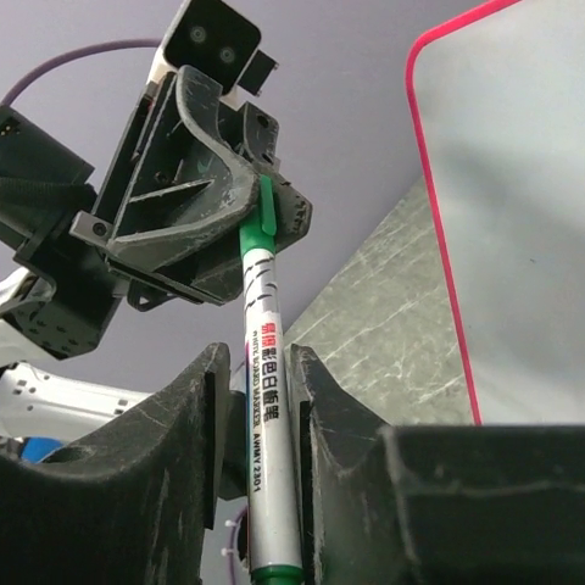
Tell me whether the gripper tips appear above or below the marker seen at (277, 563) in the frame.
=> above
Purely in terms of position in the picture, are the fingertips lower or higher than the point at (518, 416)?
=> higher
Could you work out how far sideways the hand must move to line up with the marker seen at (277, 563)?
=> 0.5 centimetres right
